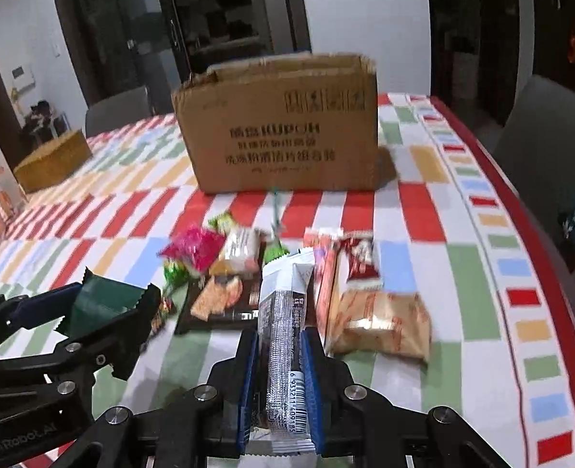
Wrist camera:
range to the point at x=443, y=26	255.7 cm
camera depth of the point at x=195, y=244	28.5 cm
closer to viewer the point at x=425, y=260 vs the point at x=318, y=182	The point at x=425, y=260
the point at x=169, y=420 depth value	5.7 cm
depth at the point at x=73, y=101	160.4 cm
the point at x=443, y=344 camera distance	19.8 cm
